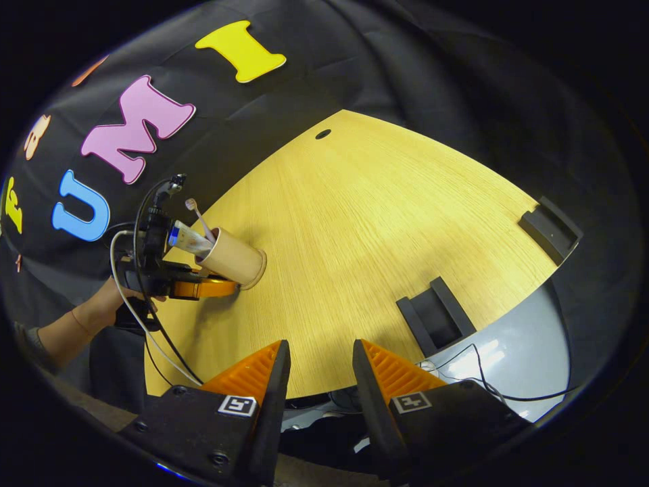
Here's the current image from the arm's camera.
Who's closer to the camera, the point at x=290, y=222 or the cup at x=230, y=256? That would be the cup at x=230, y=256.
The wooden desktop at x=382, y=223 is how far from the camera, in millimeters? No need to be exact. The wooden desktop at x=382, y=223 sits about 285 millimetres away.
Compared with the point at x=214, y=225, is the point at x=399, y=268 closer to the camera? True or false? True.
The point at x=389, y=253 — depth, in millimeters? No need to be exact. 255 millimetres.
